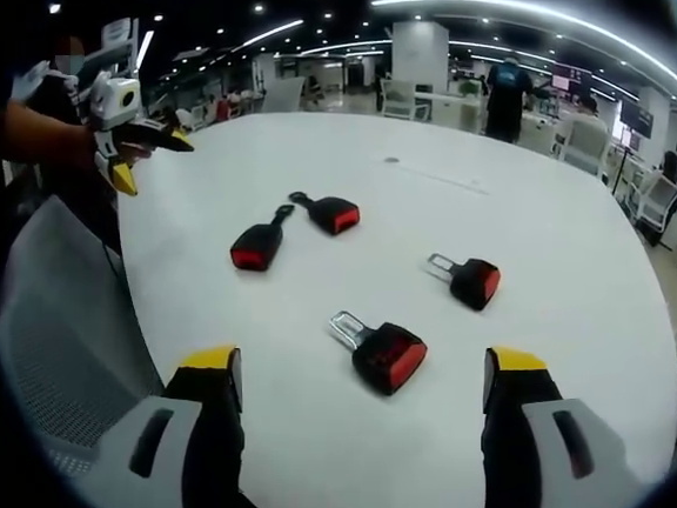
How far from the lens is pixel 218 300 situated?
10.48 inches

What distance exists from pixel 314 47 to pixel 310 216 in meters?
5.944

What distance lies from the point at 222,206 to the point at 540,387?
52.0 centimetres

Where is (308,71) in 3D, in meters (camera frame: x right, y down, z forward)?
(-0.749, -4.133, 4.523)

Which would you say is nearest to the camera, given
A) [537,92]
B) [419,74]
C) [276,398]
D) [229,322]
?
[276,398]

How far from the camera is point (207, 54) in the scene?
389.5 centimetres

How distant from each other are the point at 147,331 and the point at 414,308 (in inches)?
12.37

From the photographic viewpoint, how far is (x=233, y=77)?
4.454 m

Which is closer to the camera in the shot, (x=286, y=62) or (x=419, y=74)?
(x=419, y=74)

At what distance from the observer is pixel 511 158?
2.171 ft

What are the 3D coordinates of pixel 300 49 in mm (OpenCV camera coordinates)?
(-959, -4623, 4223)

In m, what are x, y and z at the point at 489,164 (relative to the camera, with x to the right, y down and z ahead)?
(0.436, -0.260, 0.593)

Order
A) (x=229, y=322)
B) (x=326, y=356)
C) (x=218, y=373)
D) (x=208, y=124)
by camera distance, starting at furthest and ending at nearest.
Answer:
(x=208, y=124)
(x=229, y=322)
(x=326, y=356)
(x=218, y=373)

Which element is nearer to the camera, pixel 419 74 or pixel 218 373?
pixel 218 373

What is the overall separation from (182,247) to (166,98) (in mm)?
6653

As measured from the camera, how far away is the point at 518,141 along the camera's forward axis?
2.294 metres

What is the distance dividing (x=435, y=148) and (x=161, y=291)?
31.20 inches

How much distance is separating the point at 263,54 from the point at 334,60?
1.735m

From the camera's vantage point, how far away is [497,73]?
1.822 m

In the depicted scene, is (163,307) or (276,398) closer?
(276,398)

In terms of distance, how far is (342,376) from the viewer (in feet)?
0.632

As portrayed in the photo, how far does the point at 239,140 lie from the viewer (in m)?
0.973

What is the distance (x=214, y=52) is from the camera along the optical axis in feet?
12.831
